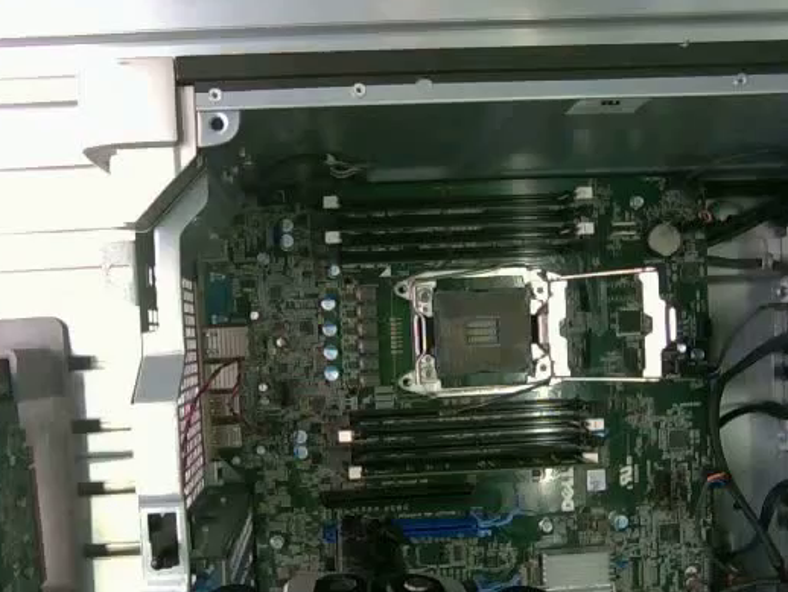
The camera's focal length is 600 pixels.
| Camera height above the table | 37.5 centimeters |
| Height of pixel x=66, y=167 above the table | 0.0 centimeters |
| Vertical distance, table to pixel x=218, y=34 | 0.0 centimeters |
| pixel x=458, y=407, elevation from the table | 1.6 centimeters |
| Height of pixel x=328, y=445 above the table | 1.6 centimeters |
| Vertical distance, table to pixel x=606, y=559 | 1.6 centimeters |
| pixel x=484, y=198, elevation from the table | 1.7 centimeters |
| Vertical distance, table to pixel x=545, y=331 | 2.0 centimeters |
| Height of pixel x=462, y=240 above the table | 1.6 centimeters |
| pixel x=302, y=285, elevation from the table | 1.6 centimeters |
